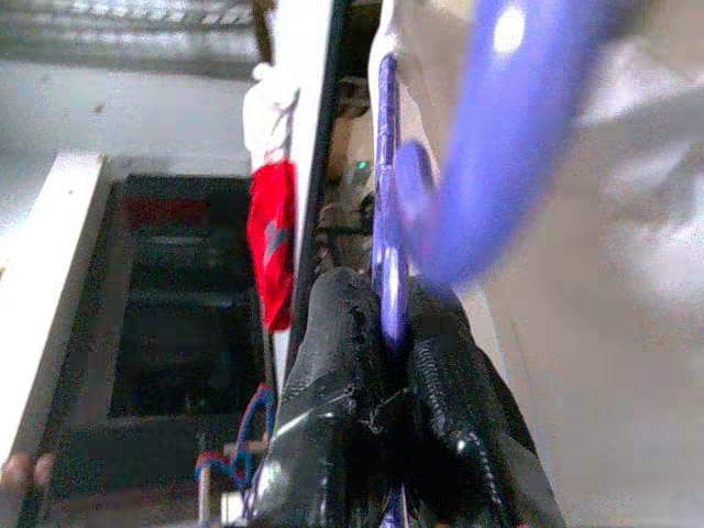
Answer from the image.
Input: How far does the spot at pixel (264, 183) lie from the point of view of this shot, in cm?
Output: 85.2 cm from the camera.
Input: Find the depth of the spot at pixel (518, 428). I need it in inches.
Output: About 2.4 in.
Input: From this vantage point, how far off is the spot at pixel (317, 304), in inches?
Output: 3.1 in, roughly.
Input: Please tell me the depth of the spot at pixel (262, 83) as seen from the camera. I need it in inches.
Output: It's roughly 32.4 in from the lens.
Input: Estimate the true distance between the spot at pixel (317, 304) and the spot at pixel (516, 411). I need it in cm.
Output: I get 3.6 cm.
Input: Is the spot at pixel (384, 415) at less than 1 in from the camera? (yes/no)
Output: no
